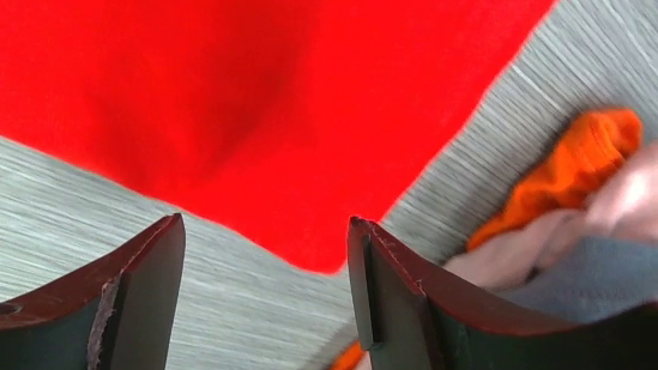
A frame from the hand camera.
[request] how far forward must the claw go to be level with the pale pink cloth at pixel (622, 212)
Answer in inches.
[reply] 0.7 inches
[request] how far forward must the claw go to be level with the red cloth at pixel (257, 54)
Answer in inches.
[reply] 1.6 inches
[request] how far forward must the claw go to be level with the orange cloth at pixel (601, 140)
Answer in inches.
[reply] 1.7 inches
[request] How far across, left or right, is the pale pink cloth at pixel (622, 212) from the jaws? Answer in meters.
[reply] 0.132 meters to the right
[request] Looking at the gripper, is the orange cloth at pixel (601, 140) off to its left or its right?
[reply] right
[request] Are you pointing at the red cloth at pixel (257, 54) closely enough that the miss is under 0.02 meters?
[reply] no
